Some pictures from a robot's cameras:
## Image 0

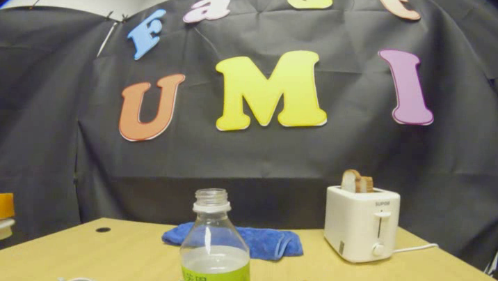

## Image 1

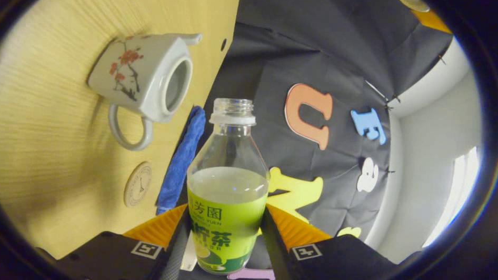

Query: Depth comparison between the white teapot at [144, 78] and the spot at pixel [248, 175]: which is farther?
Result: The spot at pixel [248, 175]
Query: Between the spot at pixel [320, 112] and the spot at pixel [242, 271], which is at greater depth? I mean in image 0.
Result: The spot at pixel [320, 112]
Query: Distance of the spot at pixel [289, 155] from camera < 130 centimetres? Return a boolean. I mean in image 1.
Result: True
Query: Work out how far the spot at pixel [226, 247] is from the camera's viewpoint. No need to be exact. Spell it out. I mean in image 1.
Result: Ten centimetres
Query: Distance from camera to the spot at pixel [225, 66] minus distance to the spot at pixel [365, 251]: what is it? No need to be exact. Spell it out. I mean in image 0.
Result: Forty-five centimetres
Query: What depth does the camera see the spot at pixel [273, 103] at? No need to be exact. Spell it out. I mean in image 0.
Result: Seventy-one centimetres
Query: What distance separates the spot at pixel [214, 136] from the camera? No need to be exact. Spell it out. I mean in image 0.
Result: Seventy-four centimetres
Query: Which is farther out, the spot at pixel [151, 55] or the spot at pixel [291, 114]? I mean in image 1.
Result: The spot at pixel [291, 114]
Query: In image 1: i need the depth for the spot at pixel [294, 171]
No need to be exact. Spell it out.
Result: Seventy-two centimetres
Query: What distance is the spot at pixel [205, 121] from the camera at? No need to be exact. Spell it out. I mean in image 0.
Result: Seventy-six centimetres
